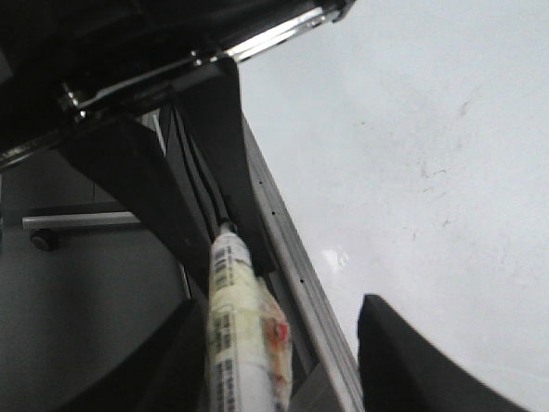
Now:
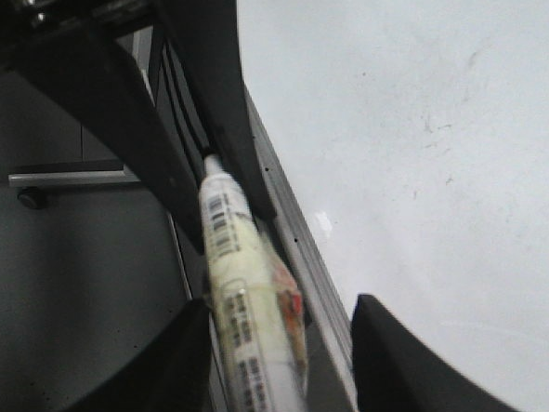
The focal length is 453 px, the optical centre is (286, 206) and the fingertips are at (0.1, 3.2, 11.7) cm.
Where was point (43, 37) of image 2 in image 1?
[84, 130]
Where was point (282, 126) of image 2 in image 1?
[287, 172]
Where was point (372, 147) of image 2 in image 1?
[372, 191]
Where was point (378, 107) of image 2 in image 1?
[377, 154]
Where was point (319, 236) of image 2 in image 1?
[323, 277]
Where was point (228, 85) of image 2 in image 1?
[234, 158]
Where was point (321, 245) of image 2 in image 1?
[326, 285]
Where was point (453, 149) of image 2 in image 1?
[449, 193]
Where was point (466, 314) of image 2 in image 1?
[466, 352]
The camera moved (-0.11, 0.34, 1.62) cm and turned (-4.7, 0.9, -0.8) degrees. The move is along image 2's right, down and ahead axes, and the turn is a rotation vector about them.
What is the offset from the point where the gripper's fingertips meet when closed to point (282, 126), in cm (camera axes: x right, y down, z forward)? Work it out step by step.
In image 1: (287, 172)
Lens distortion: small
Corrected for the turn = (287, 172) rotated by (4.7, -0.9, 0.8) degrees = (281, 134)
Shift in y = 134 - 126 = 8 px, too small to triangulate
Estimated depth: about 33.7 cm
Right of the camera = (x - centre x) * depth / focal length = (282 - 286) * 33.7 / 453 = -0.3 cm
Down from the camera = (y - centre y) * depth / focal length = (126 - 206) * 33.7 / 453 = -6.0 cm
Offset = (right, down, depth) - fingertips = (-0.3, -6.0, 33.7) - (0.1, 3.2, 11.7) = (-0.4, -9.2, 22.0) cm
Between the fingers? no
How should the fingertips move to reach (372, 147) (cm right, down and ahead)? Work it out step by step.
In image 1: (372, 191)
Lens distortion: small
Corrected for the turn = (372, 191) rotated by (4.7, -0.9, 0.8) degrees = (366, 155)
Shift in y = 155 - 147 = 8 px, too small to triangulate
Estimated depth: about 29.8 cm
Right of the camera = (x - centre x) * depth / focal length = (372 - 286) * 29.8 / 453 = 5.7 cm
Down from the camera = (y - centre y) * depth / focal length = (147 - 206) * 29.8 / 453 = -3.9 cm
Offset = (right, down, depth) - fingertips = (5.7, -3.9, 29.8) - (0.1, 3.2, 11.7) = (5.6, -7.1, 18.1) cm
Between the fingers? no
